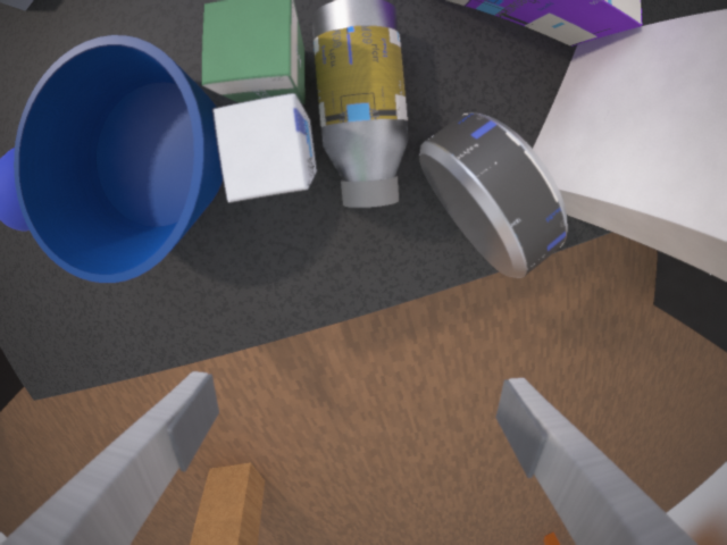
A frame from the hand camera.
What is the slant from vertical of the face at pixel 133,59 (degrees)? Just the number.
7
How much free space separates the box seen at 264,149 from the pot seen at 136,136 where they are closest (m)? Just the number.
0.014
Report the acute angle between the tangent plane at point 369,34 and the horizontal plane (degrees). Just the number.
11
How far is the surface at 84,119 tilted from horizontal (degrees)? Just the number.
82
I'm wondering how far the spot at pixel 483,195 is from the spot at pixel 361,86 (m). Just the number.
0.074
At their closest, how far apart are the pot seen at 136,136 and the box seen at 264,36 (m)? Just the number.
0.008
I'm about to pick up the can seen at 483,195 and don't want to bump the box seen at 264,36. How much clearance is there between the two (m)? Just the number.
0.064
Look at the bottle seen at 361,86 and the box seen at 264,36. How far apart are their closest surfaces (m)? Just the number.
0.006
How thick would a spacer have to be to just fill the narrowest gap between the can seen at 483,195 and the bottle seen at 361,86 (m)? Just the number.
0.007
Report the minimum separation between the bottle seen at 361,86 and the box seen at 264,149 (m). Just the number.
0.006
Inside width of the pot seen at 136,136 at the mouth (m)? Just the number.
0.106
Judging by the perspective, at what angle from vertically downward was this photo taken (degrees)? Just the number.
21
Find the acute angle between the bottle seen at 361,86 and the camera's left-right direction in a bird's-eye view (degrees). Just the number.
85
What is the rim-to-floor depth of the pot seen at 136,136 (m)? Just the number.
0.065
